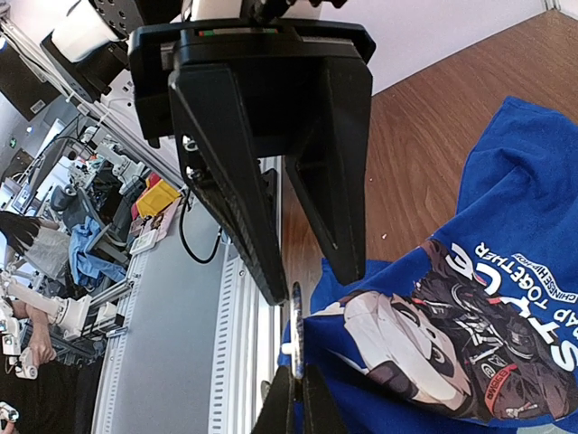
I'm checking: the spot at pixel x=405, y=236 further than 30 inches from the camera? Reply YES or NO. NO
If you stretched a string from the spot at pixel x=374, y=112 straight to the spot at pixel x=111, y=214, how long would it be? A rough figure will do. 150 inches
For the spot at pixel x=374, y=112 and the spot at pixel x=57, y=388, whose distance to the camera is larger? the spot at pixel x=57, y=388
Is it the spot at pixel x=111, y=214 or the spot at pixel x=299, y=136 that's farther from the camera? the spot at pixel x=111, y=214
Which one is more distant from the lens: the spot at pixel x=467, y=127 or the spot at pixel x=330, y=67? the spot at pixel x=467, y=127
